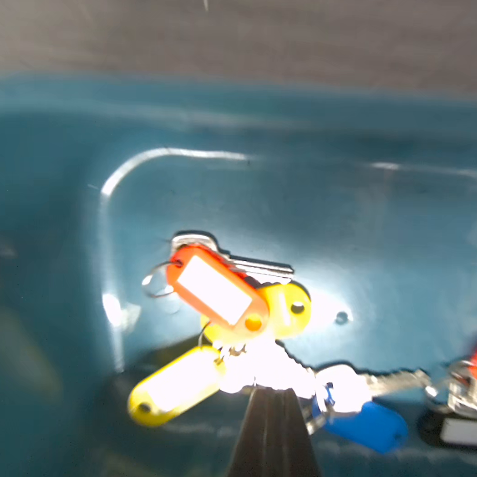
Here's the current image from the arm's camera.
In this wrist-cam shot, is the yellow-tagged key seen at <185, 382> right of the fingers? no
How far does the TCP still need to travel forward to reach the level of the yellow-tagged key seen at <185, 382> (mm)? about 35 millimeters
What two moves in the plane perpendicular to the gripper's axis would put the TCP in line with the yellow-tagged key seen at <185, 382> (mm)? 47 millimeters left / 37 millimeters down
